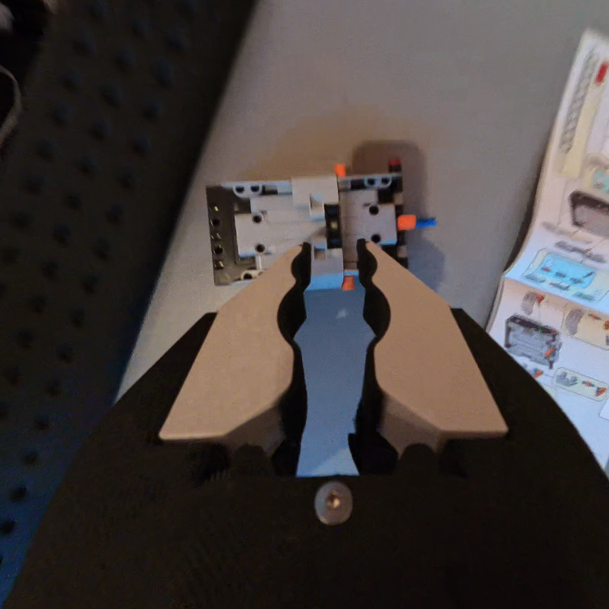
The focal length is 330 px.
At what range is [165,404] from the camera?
75 mm

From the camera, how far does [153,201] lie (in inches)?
7.95

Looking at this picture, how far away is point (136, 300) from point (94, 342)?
1.27 inches

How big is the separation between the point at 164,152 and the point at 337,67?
12.4 cm

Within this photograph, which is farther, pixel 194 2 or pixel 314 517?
pixel 194 2

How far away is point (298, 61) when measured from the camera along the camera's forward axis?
204mm

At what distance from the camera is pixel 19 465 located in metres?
0.22

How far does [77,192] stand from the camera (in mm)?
201

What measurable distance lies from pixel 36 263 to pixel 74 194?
1.79 inches

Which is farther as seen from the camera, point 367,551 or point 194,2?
point 194,2

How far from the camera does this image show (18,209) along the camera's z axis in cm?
20.3

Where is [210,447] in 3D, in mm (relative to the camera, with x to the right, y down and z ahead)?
(-17, 26, 67)

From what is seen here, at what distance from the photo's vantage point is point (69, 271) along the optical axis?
20.7 centimetres

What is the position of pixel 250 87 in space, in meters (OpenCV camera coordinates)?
(-0.034, -0.143, 0.207)

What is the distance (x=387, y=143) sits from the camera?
0.21 metres

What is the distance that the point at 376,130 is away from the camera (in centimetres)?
20.8

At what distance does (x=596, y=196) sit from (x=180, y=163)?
0.27m

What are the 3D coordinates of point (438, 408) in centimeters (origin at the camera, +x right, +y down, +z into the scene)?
(2.8, 2.1, 6.8)

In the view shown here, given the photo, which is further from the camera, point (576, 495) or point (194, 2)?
point (194, 2)

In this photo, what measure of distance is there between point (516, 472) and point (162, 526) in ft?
0.19

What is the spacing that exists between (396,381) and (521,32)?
270 millimetres
